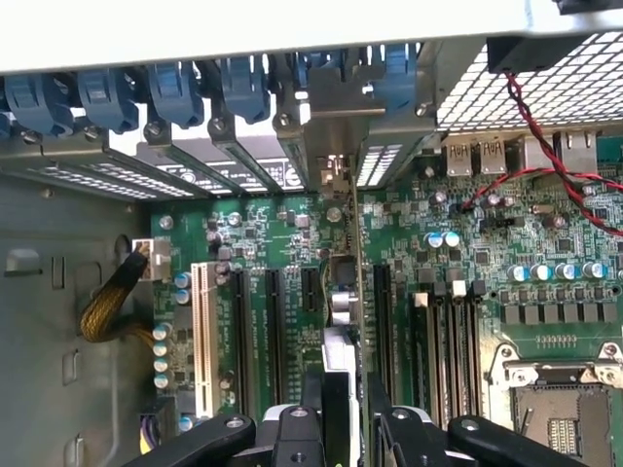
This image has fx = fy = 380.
est. distance the surface at (410, 140) to the surface at (393, 283):
11.3 centimeters
the surface at (341, 33) z distance from camera:
7.4 centimeters
closer to camera (the surface at (393, 283) vs the surface at (410, 140)):
the surface at (410, 140)
depth order the surface at (138, 293) vs the surface at (195, 67) - farther:
the surface at (138, 293)
the surface at (593, 325) depth:
21.2 centimeters
